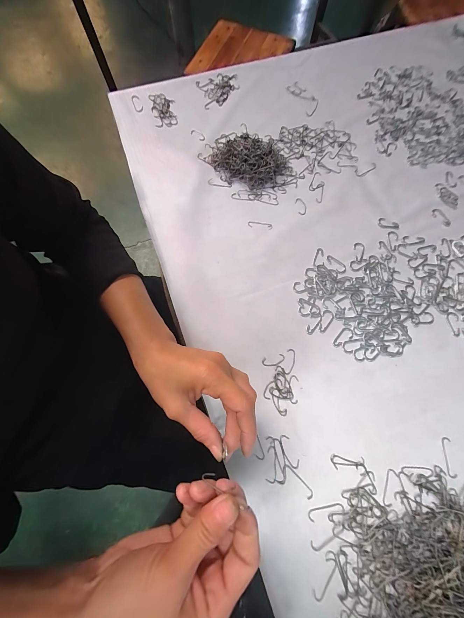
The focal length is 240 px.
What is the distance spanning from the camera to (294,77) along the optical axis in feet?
1.619

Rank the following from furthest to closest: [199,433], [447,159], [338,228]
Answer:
[447,159]
[338,228]
[199,433]

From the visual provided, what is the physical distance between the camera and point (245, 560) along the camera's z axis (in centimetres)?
15.4

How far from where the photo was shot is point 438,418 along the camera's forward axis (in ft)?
1.050

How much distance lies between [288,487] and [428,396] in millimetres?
228

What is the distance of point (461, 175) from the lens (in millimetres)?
432

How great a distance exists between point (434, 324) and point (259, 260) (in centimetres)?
27.9

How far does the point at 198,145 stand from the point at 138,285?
32.9 centimetres

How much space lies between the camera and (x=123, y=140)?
17.37 inches

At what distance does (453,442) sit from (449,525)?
92 mm

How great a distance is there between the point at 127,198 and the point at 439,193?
153.9cm

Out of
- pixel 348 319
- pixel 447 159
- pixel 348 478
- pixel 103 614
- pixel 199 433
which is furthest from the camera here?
pixel 447 159

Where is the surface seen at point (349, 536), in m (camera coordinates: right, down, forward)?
(0.138, 0.268, 0.280)

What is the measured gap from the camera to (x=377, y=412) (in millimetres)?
321

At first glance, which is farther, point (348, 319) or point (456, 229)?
point (456, 229)

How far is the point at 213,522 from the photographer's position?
0.154m

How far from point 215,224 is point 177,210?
69 mm

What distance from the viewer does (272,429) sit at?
1.020 ft

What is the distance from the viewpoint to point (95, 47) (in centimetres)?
84.6

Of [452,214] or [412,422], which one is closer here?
[412,422]

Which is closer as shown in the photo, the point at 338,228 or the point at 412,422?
the point at 412,422

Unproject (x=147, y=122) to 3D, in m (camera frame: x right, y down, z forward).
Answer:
(-0.161, -0.357, 0.454)

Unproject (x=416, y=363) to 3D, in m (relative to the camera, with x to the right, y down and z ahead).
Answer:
(0.264, 0.078, 0.340)
